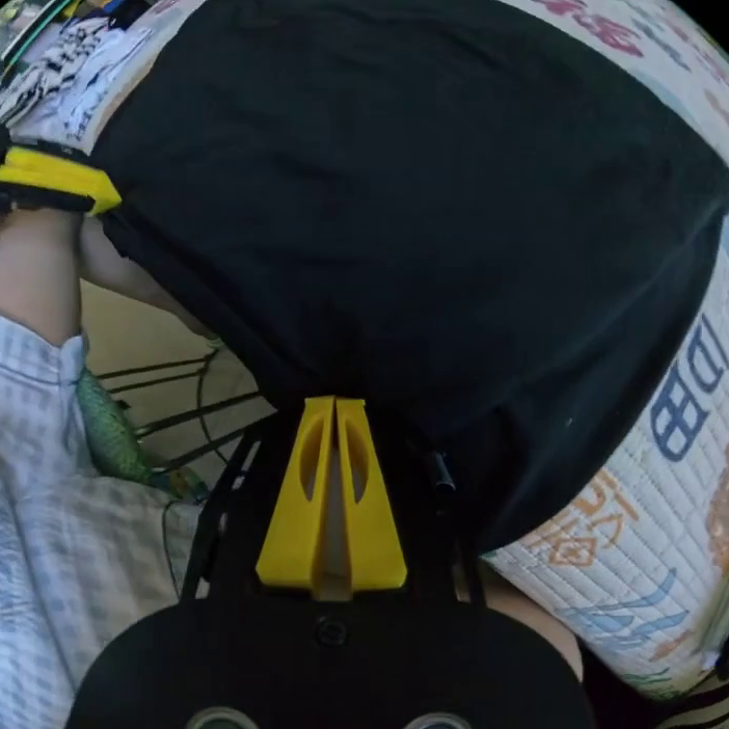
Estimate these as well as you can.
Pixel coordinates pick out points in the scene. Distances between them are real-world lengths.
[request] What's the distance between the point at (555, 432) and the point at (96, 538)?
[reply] A string stretched from the point at (555, 432) to the point at (96, 538) would measure 0.288 m.
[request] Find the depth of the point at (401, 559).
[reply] The distance between the lens and the point at (401, 559) is 0.056 m.
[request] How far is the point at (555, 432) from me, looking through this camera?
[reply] The image puts the point at (555, 432) at a depth of 0.123 m.
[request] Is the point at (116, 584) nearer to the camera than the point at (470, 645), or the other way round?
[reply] Of the point at (470, 645) and the point at (116, 584), the shallower in depth is the point at (470, 645).
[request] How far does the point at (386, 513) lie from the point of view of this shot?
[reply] The point at (386, 513) sits 0.068 m from the camera.
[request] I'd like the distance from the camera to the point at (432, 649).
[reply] The point at (432, 649) has a depth from the camera of 0.035 m.
